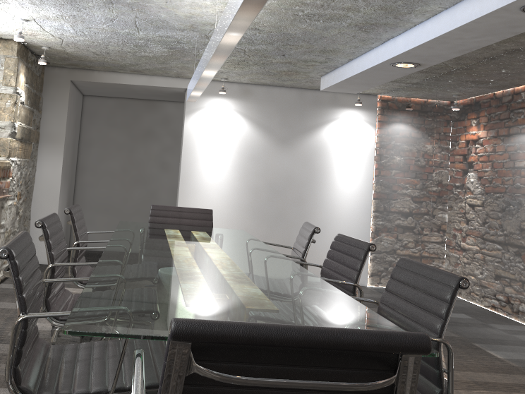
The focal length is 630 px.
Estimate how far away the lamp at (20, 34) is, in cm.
472.4
